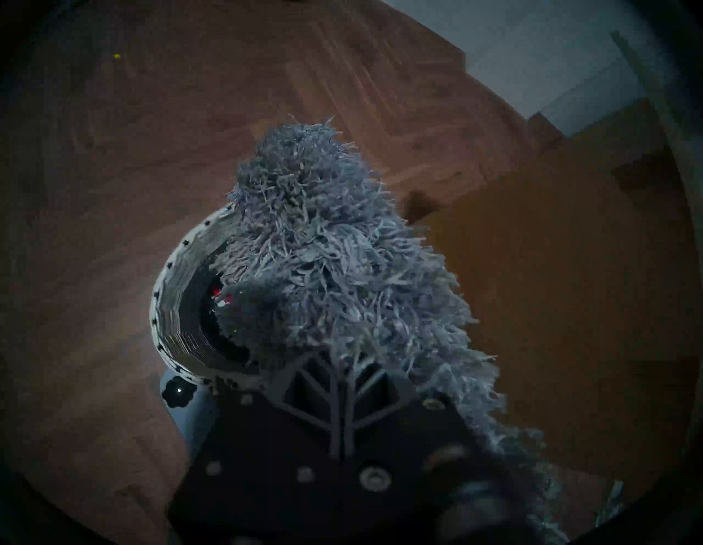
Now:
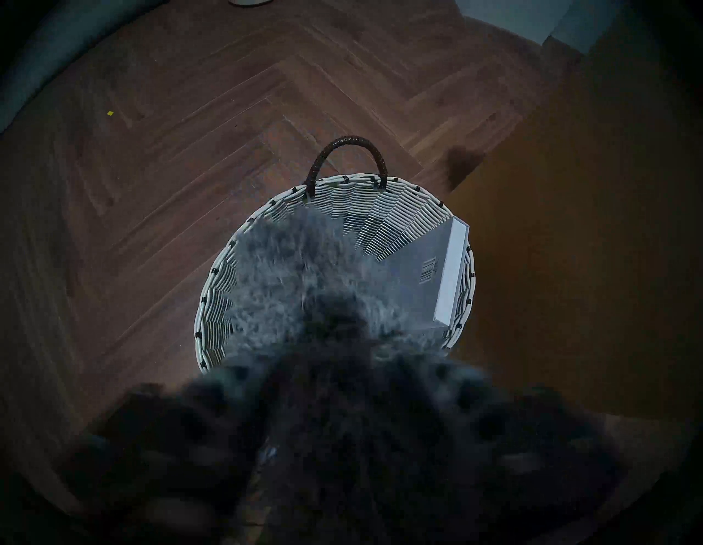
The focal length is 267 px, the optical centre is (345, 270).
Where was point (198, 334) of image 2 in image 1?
[156, 294]
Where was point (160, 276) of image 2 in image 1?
[119, 230]
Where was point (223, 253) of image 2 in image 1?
[196, 229]
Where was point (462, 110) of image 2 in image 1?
[434, 160]
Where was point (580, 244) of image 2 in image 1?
[482, 298]
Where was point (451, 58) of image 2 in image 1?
[441, 110]
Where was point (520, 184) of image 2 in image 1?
[454, 240]
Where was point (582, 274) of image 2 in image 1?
[478, 320]
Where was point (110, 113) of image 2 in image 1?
[116, 57]
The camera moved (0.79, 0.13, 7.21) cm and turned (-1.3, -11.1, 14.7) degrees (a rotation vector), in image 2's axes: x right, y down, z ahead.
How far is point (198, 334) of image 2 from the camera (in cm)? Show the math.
In image 1: (156, 294)
Lens distortion: too large to triangulate
Depth ≈ 31.3 cm
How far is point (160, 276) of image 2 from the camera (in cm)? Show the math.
In image 1: (119, 230)
Lens distortion: too large to triangulate
Depth ≈ 63.2 cm
